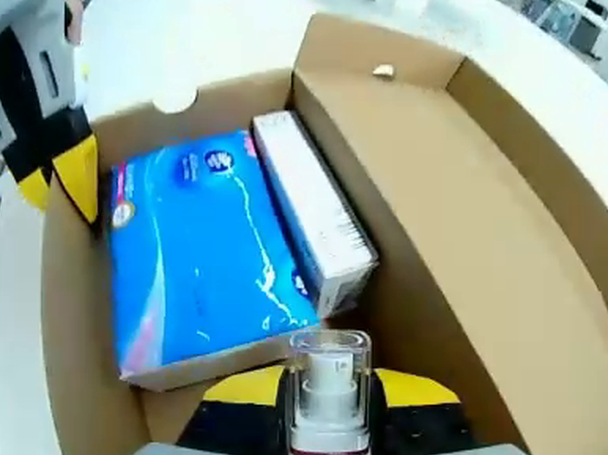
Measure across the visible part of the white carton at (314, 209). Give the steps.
Physical size ≈ 3.3 cm
Endpoints: (283, 221), (344, 198)
Size in pixels = √((344 − 283)² + (221 − 198)²) = 65 px
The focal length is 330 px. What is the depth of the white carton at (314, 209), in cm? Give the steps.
Distance = focal length × physical size ÷ size in pixels = 330 × 3.3 ÷ 65 = 16.8 cm
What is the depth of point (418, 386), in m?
0.089
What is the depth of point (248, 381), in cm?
9.0
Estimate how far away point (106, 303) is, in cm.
16.6
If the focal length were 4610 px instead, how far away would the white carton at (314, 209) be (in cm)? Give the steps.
Distance = focal length × physical size ÷ size in pixels = 4610 × 3.3 ÷ 65 = 234.0 cm
